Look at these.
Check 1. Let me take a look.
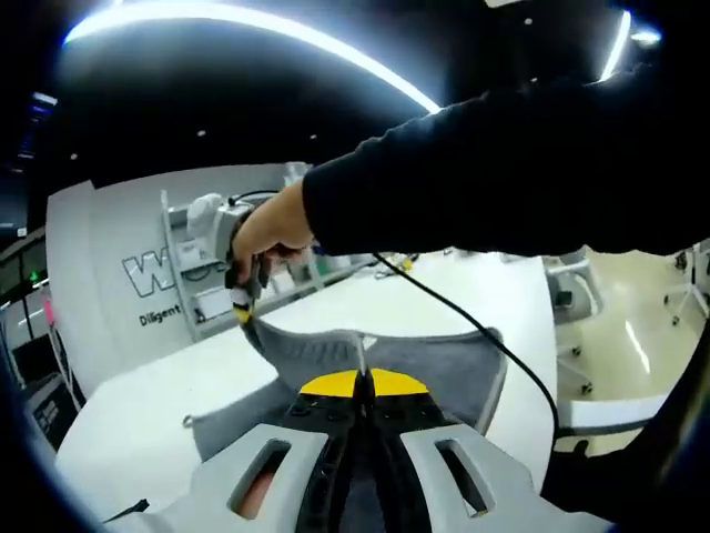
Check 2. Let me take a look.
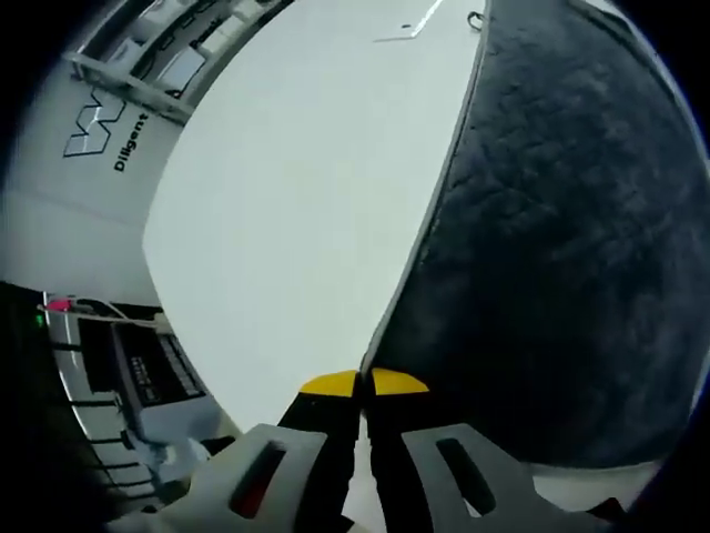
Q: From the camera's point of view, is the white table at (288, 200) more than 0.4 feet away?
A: yes
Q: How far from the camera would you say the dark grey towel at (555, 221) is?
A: About 0.3 feet.
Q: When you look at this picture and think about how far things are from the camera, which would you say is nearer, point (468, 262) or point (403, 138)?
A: Point (468, 262) is closer.
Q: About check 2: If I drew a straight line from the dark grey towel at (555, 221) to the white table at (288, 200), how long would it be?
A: 0.6 feet or so.
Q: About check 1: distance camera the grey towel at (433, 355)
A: I'd estimate 1.1 feet.
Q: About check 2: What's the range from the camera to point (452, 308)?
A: 0.4 feet or so.
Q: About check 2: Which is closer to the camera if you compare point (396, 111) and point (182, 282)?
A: The closer one is point (396, 111).
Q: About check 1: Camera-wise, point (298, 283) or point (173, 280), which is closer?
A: Point (173, 280) is the nearer one.
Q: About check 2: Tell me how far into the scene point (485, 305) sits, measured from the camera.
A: The camera is 0.3 feet from point (485, 305).
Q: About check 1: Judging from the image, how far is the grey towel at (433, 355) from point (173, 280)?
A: About 9.0 feet.
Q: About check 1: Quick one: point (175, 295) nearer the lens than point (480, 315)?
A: no
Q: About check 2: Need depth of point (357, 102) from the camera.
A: Point (357, 102) sits about 0.6 feet away.
